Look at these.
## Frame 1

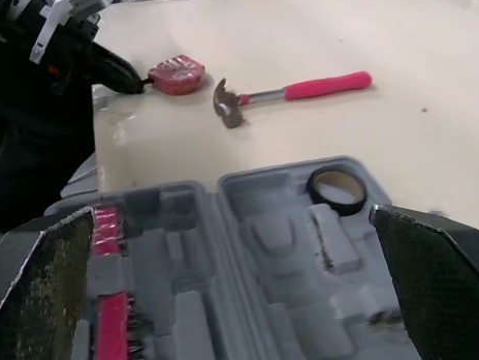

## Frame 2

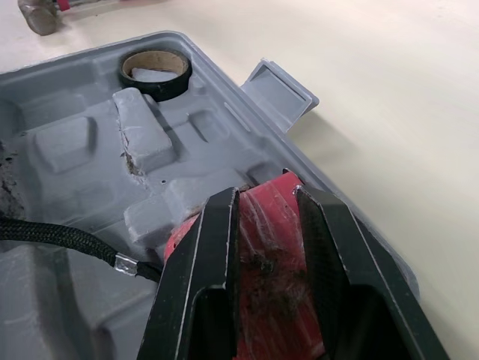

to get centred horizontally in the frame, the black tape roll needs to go right.
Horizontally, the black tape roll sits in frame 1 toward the right.
